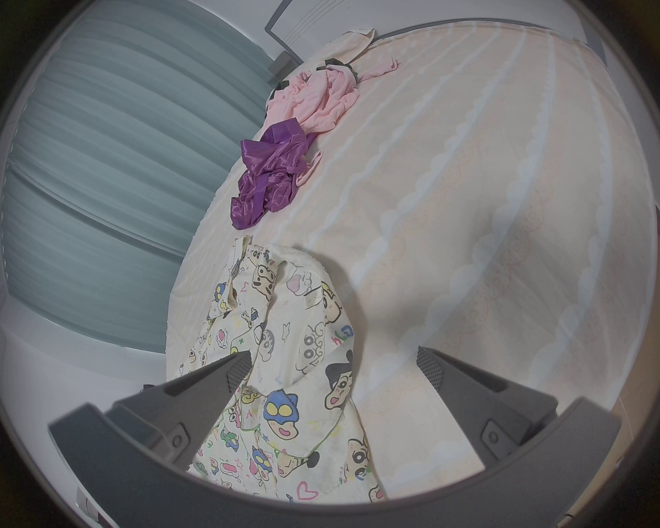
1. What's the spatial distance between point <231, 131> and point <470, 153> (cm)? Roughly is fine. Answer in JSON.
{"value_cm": 153}
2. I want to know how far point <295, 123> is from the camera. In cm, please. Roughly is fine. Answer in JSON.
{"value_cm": 27}
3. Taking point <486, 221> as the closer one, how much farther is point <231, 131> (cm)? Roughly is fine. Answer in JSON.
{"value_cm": 92}
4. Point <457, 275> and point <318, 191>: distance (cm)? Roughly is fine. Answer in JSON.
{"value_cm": 21}
